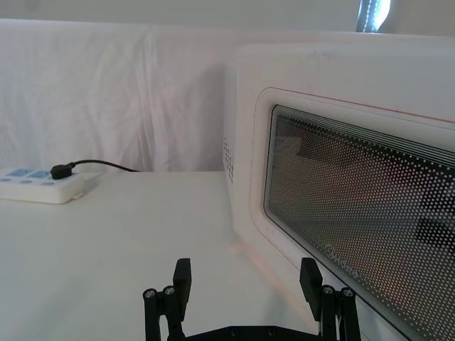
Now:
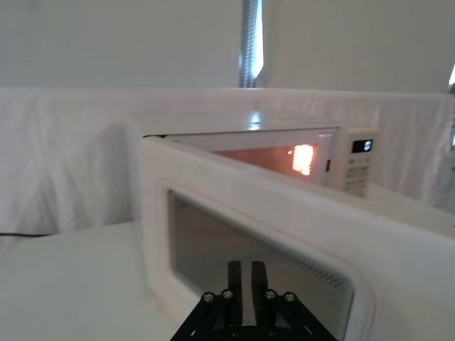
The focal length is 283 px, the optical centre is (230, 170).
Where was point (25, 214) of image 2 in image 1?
[127, 150]
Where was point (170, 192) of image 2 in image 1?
[273, 108]
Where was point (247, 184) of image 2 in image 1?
[400, 62]
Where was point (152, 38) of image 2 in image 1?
out of view
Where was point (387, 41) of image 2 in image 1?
out of view
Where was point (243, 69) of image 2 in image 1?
[363, 18]
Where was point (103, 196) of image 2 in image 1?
[196, 142]
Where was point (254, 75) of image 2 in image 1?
[375, 25]
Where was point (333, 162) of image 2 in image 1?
out of view
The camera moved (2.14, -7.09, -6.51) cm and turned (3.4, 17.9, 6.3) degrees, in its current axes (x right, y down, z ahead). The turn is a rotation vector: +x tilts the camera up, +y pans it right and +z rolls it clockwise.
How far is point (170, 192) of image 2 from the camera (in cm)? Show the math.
Match in image 1: (273, 108)
Lens distortion: small
Corrected for the turn = (273, 108) rotated by (-3.4, -17.9, -6.3) degrees = (178, 126)
Disparity in y = 126 - 192 = -66 px
Pixels from centre = 126 - 170 = -44 px
Depth = (focal length · move down - pixels from centre · move ahead) / disparity = (283 · (-7.09) - (-44) · (-6.51)) / (-66) = (-2006.47 - 286.44) / (-66) = -2292.91 / (-66) = 34.7 cm
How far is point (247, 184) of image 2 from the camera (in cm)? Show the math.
Match in image 1: (400, 62)
Lens distortion: small
Corrected for the turn = (400, 62) rotated by (-3.4, -17.9, -6.3) degrees = (284, 81)
Disparity in y = 81 - 184 = -103 px
Pixels from centre = 81 - 170 = -89 px
Depth = (focal length · move down - pixels from centre · move ahead) / disparity = (283 · (-7.09) - (-89) · (-6.51)) / (-103) = (-2006.47 - 579.39) / (-103) = -2585.86 / (-103) = 25.1 cm
